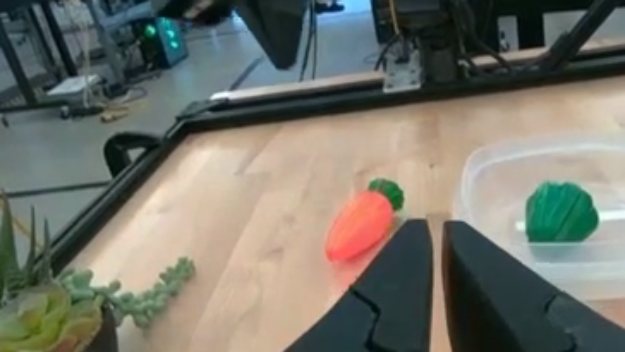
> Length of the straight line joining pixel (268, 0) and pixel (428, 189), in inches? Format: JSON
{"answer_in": 9.5}
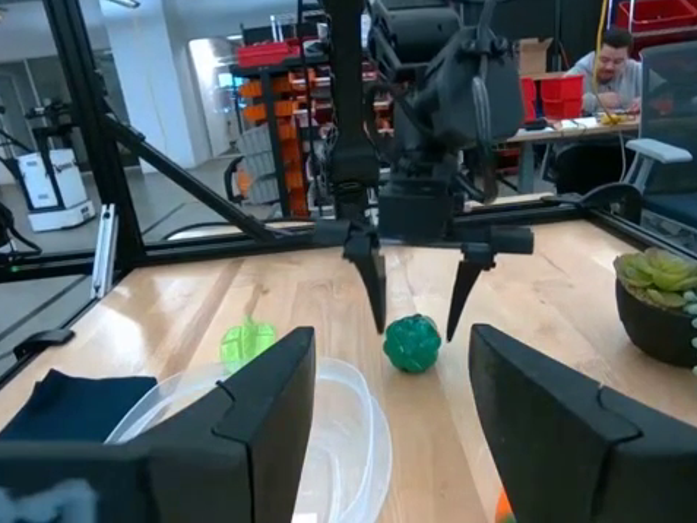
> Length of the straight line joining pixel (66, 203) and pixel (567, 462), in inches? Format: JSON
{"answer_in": 173.8}
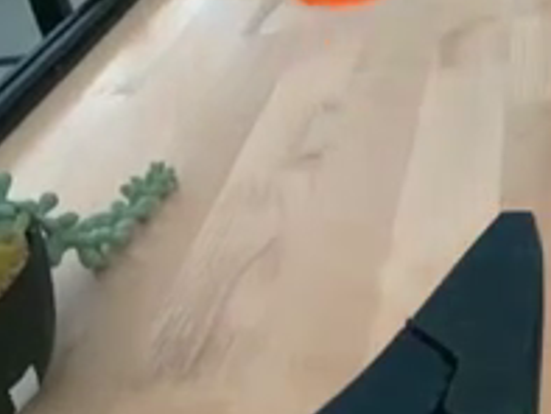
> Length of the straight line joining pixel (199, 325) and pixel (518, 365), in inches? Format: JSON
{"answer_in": 12.8}
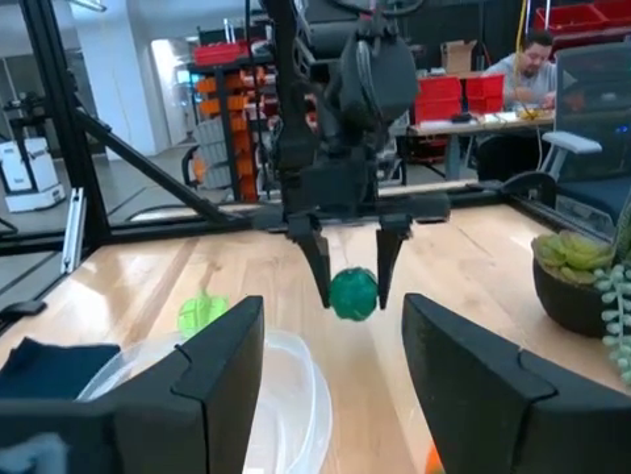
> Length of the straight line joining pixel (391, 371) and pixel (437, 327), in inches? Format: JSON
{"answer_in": 11.6}
